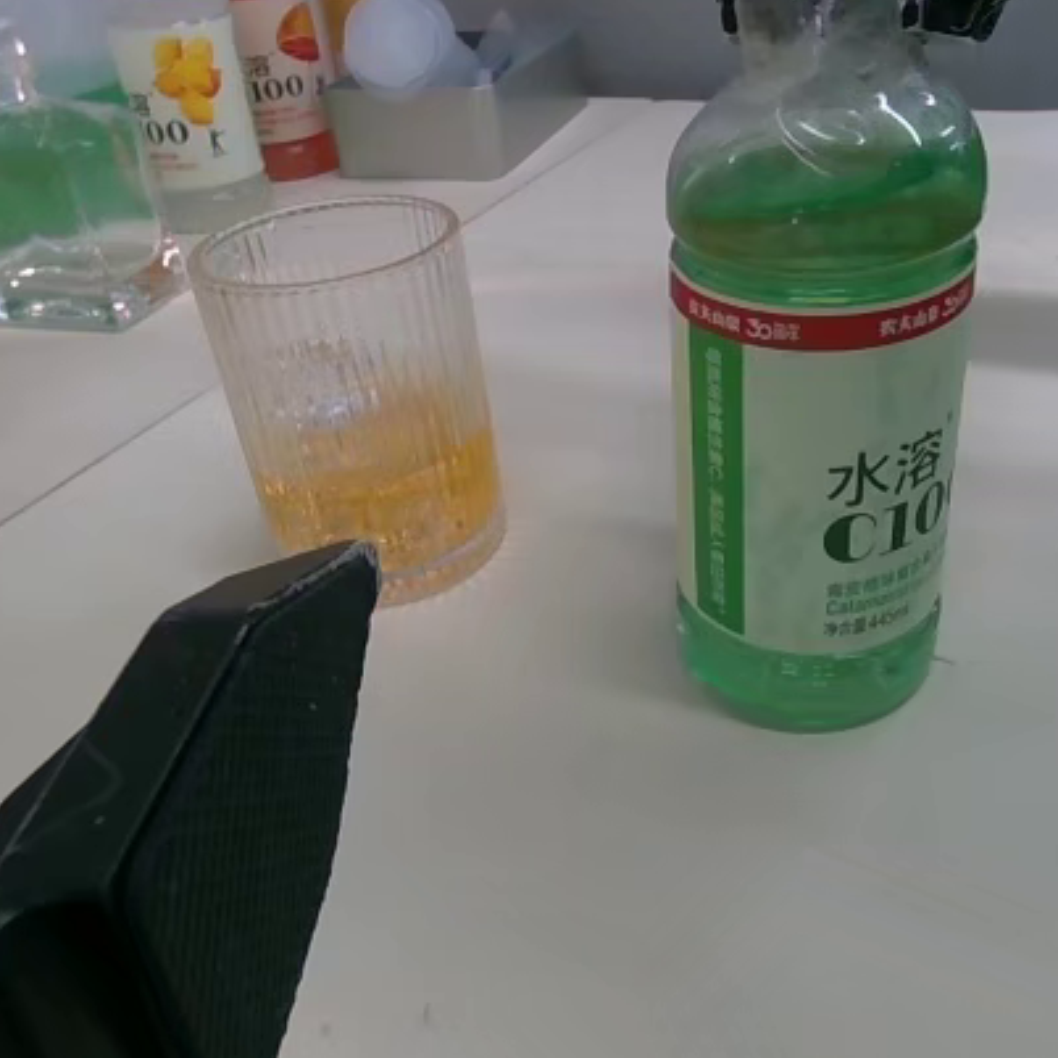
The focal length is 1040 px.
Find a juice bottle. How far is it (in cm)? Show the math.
Location: (830, 177)
Edge pixels: (672, 282), (972, 282)
Size in the image = 972 − 672 = 300 px
Real size ≈ 5.6 cm
Distance from the camera = focal length × real size ÷ size in the image = 1040 × 5.6 ÷ 300 = 19.4 cm
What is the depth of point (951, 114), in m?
0.182
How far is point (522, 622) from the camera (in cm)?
27.3
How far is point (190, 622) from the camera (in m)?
0.074
